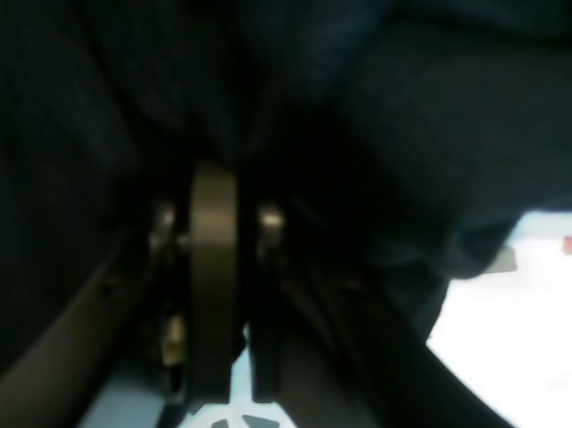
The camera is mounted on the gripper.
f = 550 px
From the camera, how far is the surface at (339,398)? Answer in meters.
I'd estimate 0.07 meters.
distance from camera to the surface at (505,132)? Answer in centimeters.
It's about 11 centimeters away.
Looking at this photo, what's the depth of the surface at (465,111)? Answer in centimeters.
It's roughly 11 centimeters from the lens.
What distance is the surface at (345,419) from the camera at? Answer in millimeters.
Roughly 72 millimeters from the viewpoint.
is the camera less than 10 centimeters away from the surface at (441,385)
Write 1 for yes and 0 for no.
1
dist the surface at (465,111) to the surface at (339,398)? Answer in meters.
Looks like 0.06 meters.
